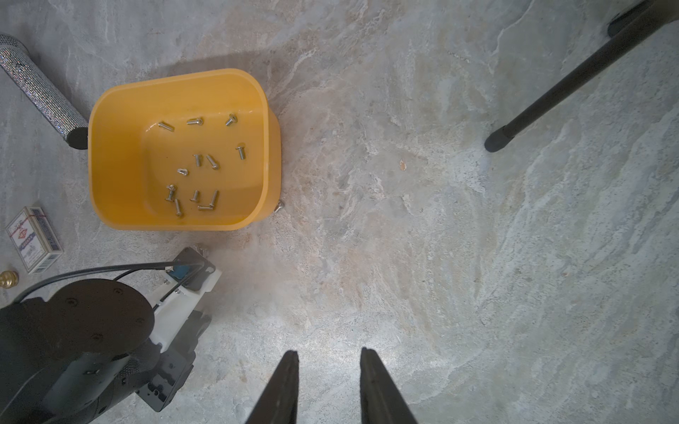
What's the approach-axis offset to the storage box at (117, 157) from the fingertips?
~27.0 cm.
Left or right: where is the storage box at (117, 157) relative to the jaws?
Left.
